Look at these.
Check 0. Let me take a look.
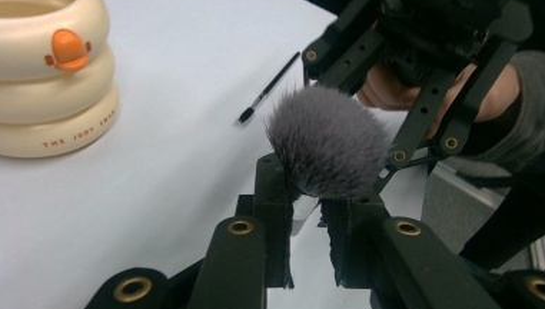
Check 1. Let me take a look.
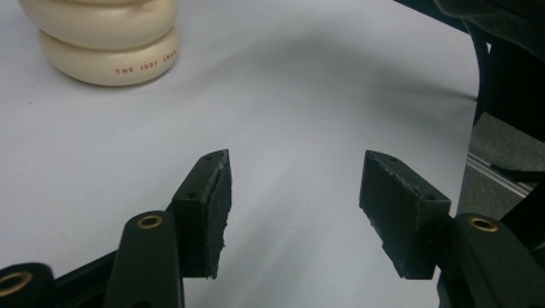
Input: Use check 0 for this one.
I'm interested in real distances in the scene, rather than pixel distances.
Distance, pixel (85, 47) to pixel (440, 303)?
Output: The distance from pixel (85, 47) to pixel (440, 303) is 20.9 centimeters.
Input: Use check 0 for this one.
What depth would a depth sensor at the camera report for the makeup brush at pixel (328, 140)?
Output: The makeup brush at pixel (328, 140) appears at a camera distance of 7.5 centimeters.
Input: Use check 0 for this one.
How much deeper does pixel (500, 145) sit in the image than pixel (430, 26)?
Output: From the camera, pixel (500, 145) is more distant than pixel (430, 26) by 8.1 centimeters.
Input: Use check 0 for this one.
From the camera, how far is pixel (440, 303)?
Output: The camera is separated from pixel (440, 303) by 4.7 centimeters.
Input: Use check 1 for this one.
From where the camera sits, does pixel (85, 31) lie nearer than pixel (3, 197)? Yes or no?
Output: no
